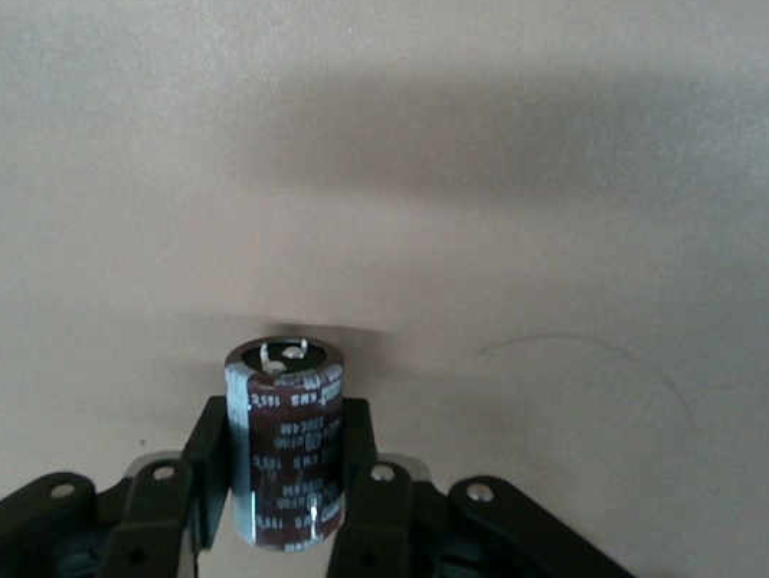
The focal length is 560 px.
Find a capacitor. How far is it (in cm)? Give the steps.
Location: (282, 441)
Edges: (284, 336), (284, 551)
Span in the image = 551 - 336 = 215 px
Physical span: about 5.3 cm
Depth = focal length * physical span / span in the image = 560 * 5.3 / 215 = 13.8 cm
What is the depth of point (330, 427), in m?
0.14
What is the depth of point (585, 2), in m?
0.14
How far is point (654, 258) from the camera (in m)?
0.15
